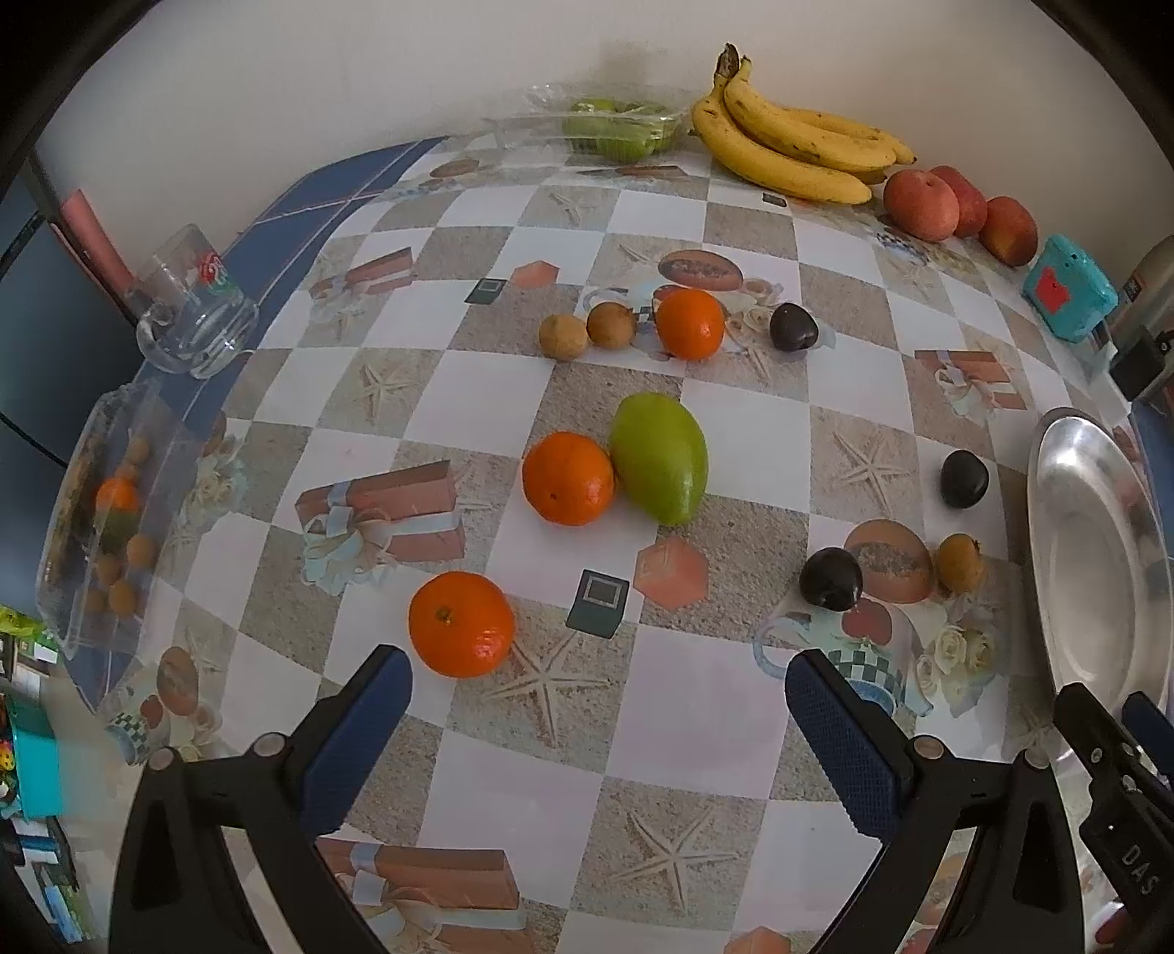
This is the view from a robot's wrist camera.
the green fruit @ 658,442 aperture needed:
3.7 centimeters.
depth to the tangerine @ 458,617:
14.8 centimeters.
measured depth of the green fruit @ 658,442:
16.7 centimeters.
